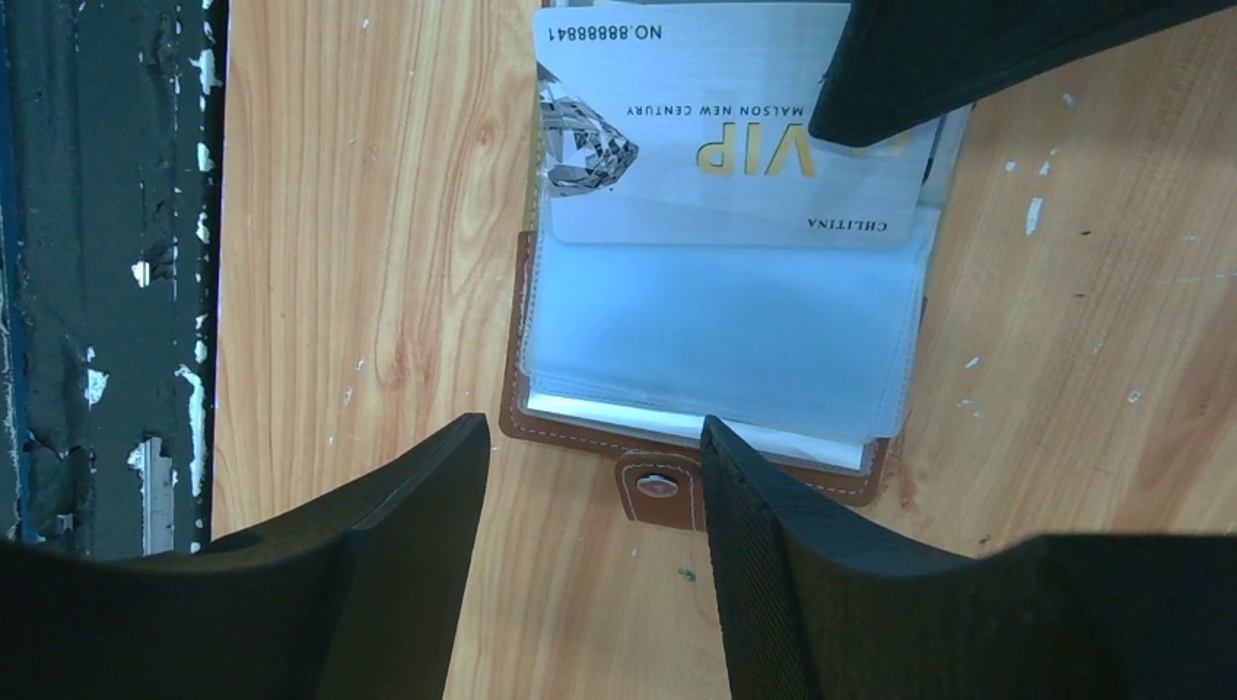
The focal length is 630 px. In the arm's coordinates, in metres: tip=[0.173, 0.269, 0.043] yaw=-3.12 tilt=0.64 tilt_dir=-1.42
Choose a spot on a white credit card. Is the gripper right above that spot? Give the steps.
White credit card: at (676, 83)
Where the gripper would land: (592, 417)
Error right in the picture ≈ 0.020 m
Error up in the picture ≈ 0.079 m
Picture right, in the arm's axes = (cos(yaw), sin(yaw)) = (cos(-3.12), sin(-3.12)) = (-1.000, -0.022)
Picture up, in the arm's axes = (-sin(yaw), cos(yaw)) = (0.022, -1.000)
Move = error right × picture right + error up × picture up = 0.020 × (-1.000, -0.022) + 0.079 × (0.022, -1.000) = (-0.018, -0.079) m
Goal = tip + move = (0.173, 0.269) + (-0.018, -0.079) = (0.155, 0.190) m
Distance to move = √((-0.018)² + (-0.079)²) = 0.081 m
Lined up (within 0.02 m)? 0.081 ≥ 0.02, so no
